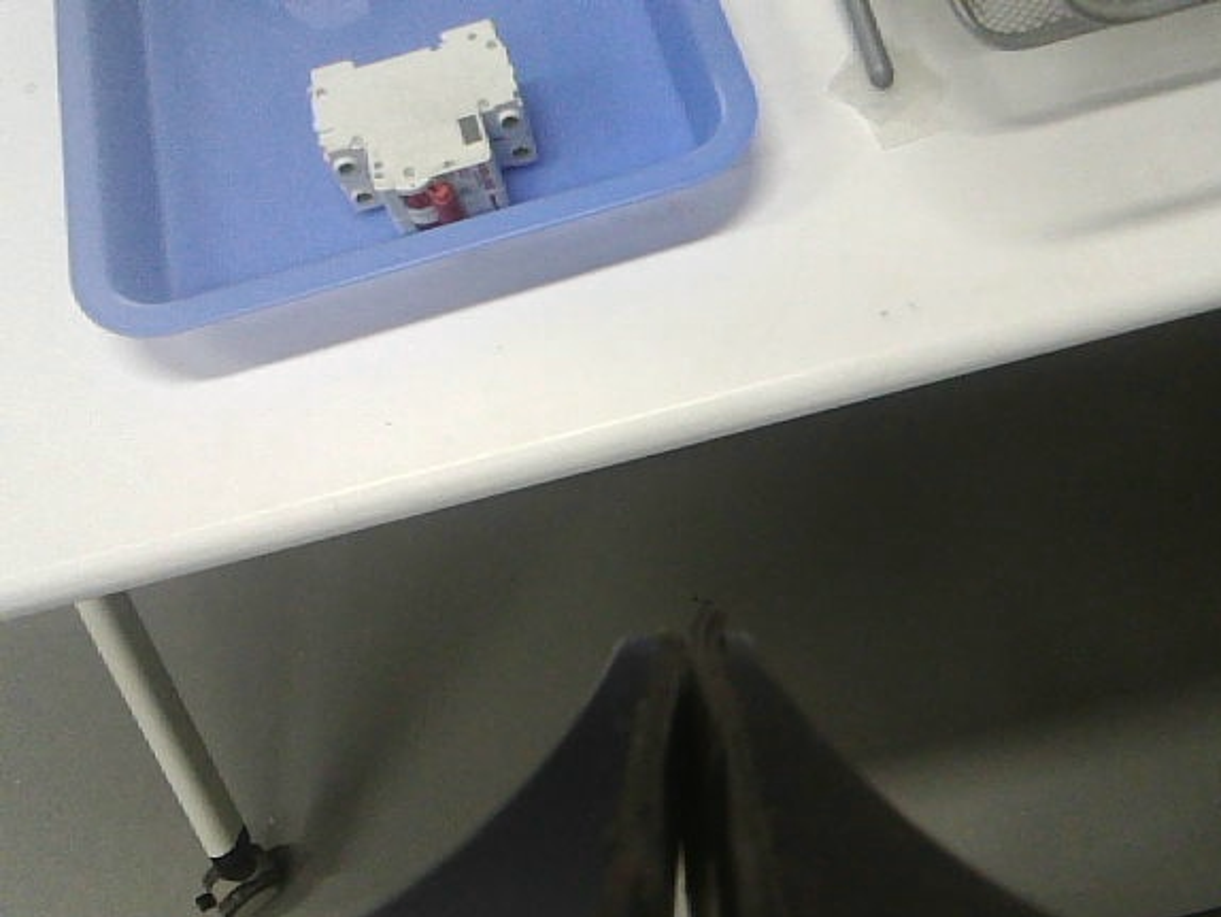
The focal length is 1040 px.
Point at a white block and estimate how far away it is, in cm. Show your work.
Position in the image: (420, 143)
Opposite edges: (328, 162), (522, 104)
Size in the image = sqrt((522 - 328)^2 + (162 - 104)^2) = 202 px
Real size ≈ 7.4 cm
Distance from the camera = focal length * real size / size in the image = 1040 * 7.4 / 202 = 38.1 cm
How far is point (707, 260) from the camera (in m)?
0.398
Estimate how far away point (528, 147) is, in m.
0.409
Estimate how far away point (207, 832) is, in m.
0.965
